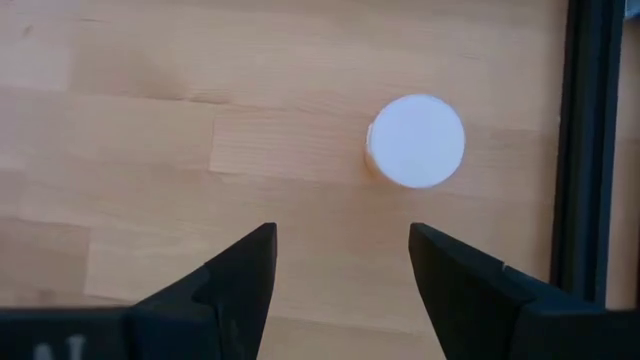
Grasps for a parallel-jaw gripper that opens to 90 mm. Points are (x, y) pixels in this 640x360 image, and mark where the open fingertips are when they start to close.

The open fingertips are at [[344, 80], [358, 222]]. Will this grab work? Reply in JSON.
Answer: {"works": false, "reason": "slips"}

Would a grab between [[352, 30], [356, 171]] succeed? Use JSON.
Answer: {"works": false, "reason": "finger_hits_object"}

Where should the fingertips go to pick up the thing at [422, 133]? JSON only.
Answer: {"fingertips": [[374, 98], [433, 200]]}

